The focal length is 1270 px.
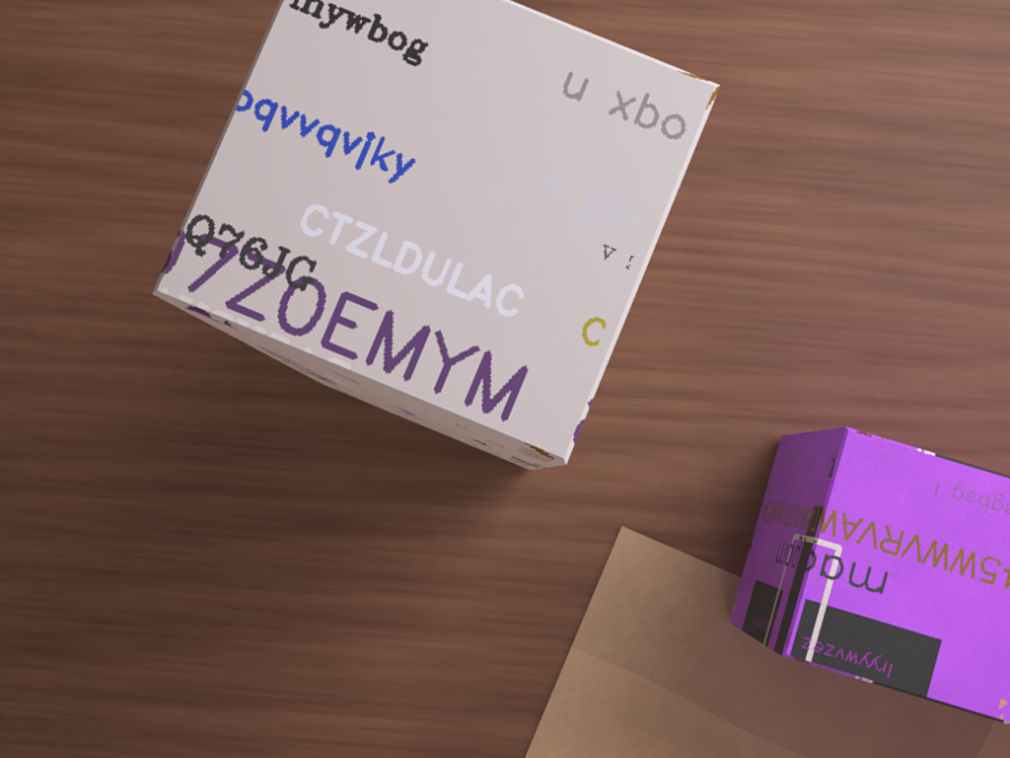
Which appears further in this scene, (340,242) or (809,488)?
(809,488)

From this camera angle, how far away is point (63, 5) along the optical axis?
42.3 cm

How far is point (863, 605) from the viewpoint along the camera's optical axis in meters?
0.333

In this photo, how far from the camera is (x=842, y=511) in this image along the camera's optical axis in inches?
13.16

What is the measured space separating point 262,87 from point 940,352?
280mm

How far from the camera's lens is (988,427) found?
41.5cm

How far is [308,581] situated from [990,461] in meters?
0.226

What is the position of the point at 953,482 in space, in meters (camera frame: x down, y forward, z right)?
(0.027, 0.335, 0.119)

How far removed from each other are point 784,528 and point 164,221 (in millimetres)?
221

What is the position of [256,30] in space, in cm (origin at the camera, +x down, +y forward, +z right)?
(-11.6, 42.3, -8.3)

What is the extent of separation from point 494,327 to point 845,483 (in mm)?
163

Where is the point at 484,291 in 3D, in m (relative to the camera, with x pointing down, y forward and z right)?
(-0.014, 0.206, -0.003)

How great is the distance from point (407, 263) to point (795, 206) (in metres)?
0.245

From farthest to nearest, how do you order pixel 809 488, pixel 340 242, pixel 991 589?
pixel 809 488 > pixel 991 589 > pixel 340 242

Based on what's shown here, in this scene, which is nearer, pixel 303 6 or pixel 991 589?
pixel 303 6

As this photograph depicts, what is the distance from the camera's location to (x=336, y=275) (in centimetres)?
20.6

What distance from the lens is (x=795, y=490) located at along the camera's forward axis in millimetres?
371

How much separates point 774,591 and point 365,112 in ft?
0.688

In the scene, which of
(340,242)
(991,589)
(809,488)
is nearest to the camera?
(340,242)

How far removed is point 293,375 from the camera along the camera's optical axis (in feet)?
1.359

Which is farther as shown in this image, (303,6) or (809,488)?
(809,488)

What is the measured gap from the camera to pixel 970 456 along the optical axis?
1.358ft

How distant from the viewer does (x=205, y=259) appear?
0.674 feet
